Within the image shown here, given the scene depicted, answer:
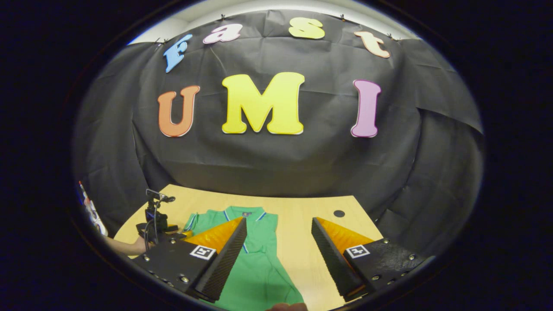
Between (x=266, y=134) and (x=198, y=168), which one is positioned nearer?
(x=266, y=134)

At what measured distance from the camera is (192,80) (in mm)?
488

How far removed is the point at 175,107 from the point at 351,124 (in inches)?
34.50

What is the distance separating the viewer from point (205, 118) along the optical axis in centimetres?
55.7

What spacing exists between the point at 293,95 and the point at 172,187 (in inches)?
34.80

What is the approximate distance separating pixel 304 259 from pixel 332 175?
0.441 m

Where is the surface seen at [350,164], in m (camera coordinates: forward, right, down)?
(0.589, 0.350, 0.028)

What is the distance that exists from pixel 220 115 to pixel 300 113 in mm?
346

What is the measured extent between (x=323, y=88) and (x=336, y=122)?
17.8 cm

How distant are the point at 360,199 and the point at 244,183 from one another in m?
0.657

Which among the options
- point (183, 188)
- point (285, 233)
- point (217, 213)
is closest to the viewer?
point (285, 233)

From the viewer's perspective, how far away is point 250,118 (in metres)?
0.550

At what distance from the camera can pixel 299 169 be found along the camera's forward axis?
60.7 centimetres

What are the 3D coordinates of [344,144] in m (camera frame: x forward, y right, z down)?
(0.555, 0.301, -0.073)

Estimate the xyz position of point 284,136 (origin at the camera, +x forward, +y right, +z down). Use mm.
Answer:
(566, 30, -108)

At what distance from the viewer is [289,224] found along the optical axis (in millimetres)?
483

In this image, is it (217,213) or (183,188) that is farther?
(183,188)

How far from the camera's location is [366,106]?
0.476m

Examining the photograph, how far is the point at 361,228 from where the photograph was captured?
1.360 feet

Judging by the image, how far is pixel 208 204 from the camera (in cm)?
56.6

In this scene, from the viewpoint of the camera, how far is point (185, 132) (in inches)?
22.57

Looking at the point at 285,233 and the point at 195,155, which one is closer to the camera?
the point at 285,233

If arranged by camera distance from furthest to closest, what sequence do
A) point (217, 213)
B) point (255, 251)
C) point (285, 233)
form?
point (217, 213), point (285, 233), point (255, 251)
